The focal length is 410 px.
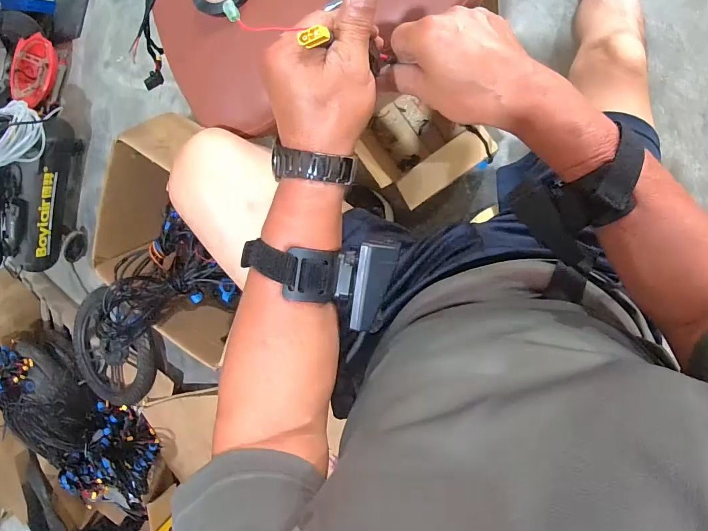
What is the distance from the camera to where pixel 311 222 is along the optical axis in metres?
0.272

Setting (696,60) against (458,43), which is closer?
(458,43)

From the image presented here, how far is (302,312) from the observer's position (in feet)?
0.940

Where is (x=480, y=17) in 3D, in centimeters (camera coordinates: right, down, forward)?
(8.2, -17.3, 23.9)

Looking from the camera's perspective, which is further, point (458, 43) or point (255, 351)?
point (255, 351)

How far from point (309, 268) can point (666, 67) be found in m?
0.844

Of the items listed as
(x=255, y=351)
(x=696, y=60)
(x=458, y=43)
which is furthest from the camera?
(x=696, y=60)

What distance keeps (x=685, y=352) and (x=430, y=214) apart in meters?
0.665

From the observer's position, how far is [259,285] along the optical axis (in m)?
0.287

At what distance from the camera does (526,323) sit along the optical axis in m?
0.266

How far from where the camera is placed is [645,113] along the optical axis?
40.0cm

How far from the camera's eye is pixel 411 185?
72.6 centimetres

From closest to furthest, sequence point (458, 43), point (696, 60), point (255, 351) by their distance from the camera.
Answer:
1. point (458, 43)
2. point (255, 351)
3. point (696, 60)

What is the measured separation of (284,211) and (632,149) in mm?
235

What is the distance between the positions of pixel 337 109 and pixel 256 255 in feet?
0.385

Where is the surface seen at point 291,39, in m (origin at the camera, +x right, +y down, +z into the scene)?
(-0.045, -0.139, 0.229)

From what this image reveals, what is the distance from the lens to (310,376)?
29.2 centimetres

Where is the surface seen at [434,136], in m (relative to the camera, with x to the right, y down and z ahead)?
(0.160, -0.266, 0.806)

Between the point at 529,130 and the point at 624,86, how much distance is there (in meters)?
0.308

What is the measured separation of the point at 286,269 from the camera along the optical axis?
27.6 cm

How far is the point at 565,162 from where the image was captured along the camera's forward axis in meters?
0.229

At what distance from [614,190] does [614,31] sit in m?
0.410
